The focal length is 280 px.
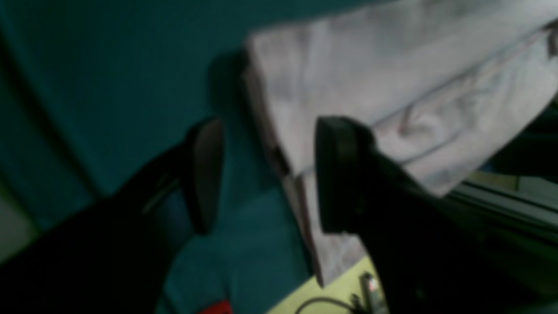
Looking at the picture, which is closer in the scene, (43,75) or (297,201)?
(43,75)

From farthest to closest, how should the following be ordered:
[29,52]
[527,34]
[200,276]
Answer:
[527,34], [200,276], [29,52]

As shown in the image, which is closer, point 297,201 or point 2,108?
point 2,108

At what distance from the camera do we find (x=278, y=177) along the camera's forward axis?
20.8cm

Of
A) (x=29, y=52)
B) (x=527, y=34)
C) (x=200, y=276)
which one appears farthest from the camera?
(x=527, y=34)

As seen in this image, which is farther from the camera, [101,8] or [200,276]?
[200,276]

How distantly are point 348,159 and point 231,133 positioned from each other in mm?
113

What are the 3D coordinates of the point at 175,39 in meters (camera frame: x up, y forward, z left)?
(0.064, 0.150, 0.056)

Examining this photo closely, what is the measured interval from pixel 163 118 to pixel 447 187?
29.9 cm

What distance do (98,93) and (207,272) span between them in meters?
0.139

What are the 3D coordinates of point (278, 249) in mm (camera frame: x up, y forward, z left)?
(-77, 229, 1)

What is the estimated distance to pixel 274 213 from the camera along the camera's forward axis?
21.7 centimetres

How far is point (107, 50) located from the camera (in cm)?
13.7

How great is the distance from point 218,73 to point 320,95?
7.7 centimetres

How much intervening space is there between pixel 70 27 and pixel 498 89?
1.362 feet

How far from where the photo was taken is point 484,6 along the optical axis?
10.46 inches

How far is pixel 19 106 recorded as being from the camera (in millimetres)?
126

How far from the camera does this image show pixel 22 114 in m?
0.127

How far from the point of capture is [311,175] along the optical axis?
218 mm

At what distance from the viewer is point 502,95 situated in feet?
1.114

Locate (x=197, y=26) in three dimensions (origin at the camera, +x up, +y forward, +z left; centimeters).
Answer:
(7.3, 15.3, 4.5)

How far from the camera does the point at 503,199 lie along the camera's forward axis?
391 millimetres

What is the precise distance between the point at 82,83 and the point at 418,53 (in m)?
0.247
